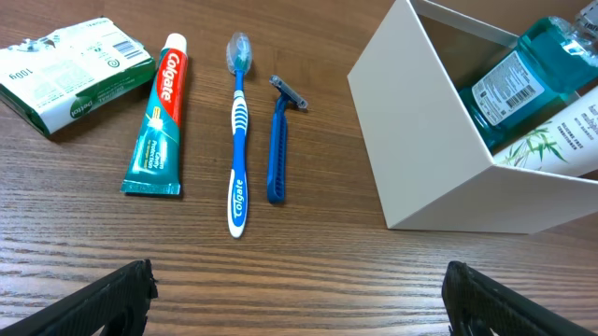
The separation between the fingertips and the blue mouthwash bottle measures 32 cm.
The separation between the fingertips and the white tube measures 27 cm.
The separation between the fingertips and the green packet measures 20 cm.
